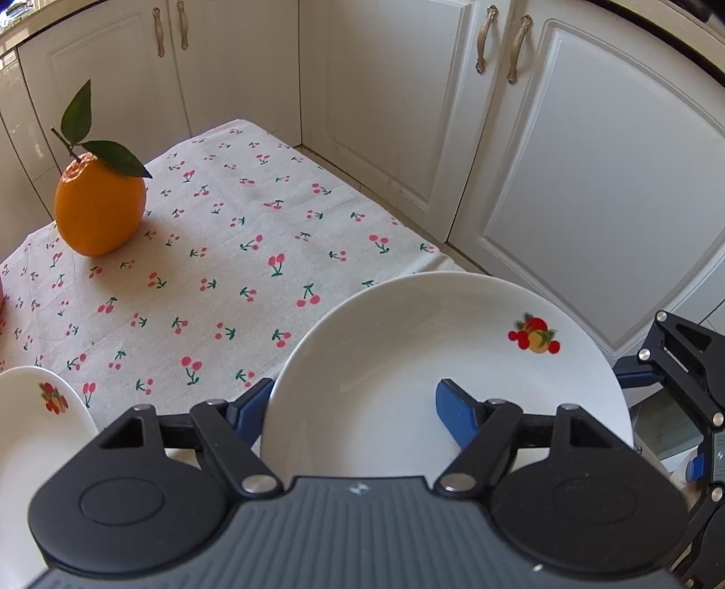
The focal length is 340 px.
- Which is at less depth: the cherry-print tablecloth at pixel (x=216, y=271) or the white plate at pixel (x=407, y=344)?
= white plate
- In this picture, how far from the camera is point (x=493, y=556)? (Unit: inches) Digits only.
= 1.6
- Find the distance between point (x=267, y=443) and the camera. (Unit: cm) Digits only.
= 11.8
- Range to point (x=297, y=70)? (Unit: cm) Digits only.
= 84.6
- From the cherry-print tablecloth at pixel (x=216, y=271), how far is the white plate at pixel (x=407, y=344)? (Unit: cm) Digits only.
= 13.4
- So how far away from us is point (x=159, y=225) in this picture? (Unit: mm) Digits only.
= 233
